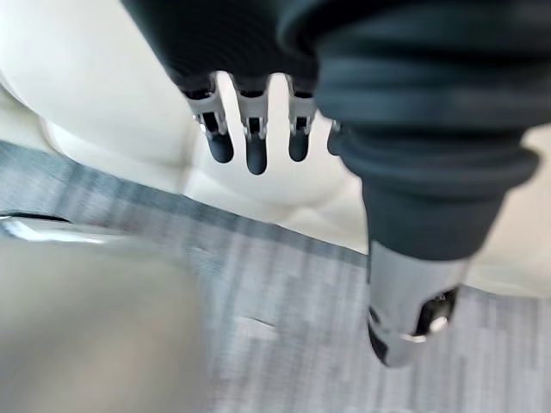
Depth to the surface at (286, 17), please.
0.051 m
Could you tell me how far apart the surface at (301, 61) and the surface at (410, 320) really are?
0.080 m
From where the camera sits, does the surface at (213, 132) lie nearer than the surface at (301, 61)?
no
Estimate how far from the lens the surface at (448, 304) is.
0.076 m
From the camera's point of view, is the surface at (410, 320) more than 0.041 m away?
yes
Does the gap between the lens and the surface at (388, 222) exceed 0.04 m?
yes
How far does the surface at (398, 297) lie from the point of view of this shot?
0.078 m
